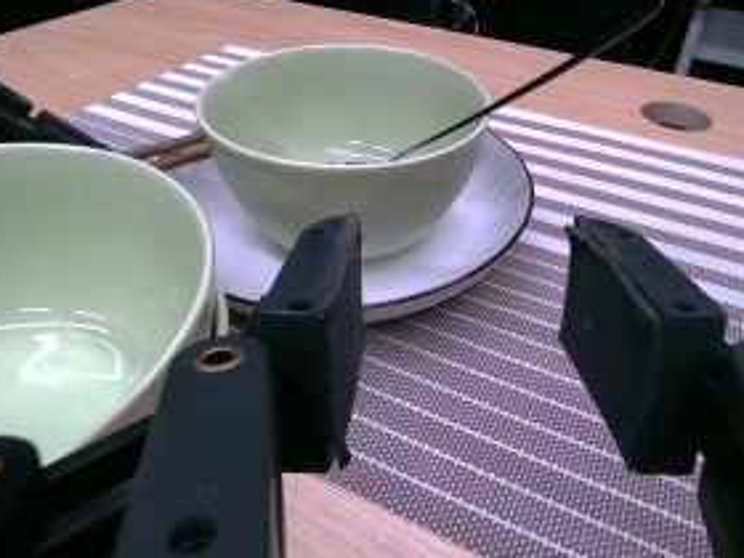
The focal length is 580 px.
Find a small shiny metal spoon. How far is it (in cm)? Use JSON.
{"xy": [649, 11], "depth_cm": 19.5}
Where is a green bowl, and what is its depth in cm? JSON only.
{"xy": [38, 290], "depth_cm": 18.0}
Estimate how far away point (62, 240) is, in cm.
17.8
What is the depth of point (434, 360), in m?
0.225
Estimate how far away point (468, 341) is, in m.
0.234
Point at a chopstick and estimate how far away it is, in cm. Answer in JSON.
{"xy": [171, 152], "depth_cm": 28.4}
